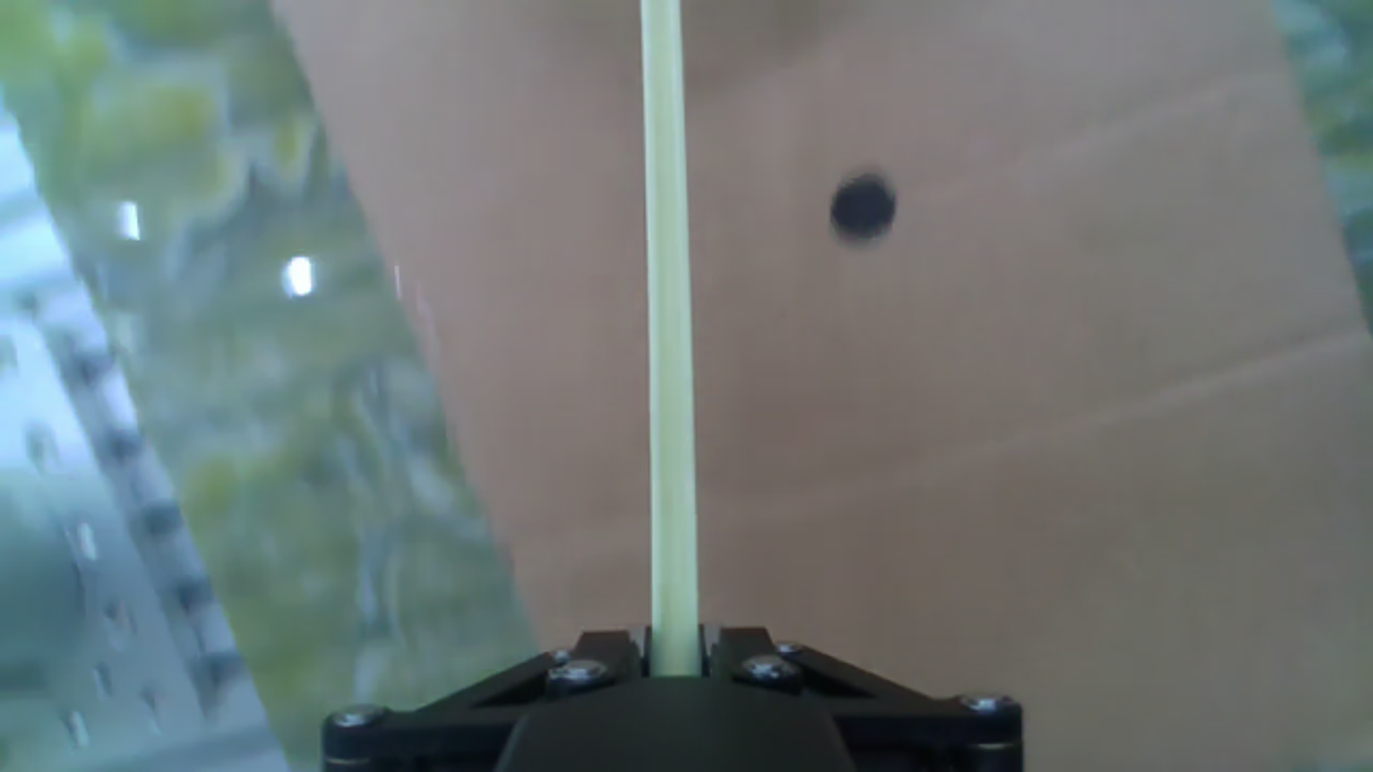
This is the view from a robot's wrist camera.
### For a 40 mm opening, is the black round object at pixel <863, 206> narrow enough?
Yes

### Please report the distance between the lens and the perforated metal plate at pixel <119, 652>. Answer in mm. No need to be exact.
457

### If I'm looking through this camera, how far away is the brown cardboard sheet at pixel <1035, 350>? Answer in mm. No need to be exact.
394

